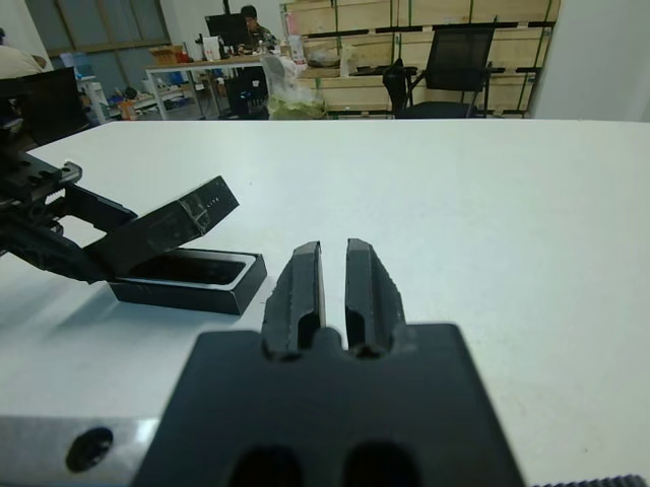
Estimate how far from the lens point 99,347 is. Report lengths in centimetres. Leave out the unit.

20.3

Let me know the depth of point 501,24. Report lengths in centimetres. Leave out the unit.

207.8

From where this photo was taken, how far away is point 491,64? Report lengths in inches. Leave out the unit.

87.1

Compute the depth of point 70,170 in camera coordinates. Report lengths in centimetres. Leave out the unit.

22.7

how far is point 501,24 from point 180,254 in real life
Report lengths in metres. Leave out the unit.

2.782

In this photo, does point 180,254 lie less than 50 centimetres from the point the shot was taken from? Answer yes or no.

Yes.

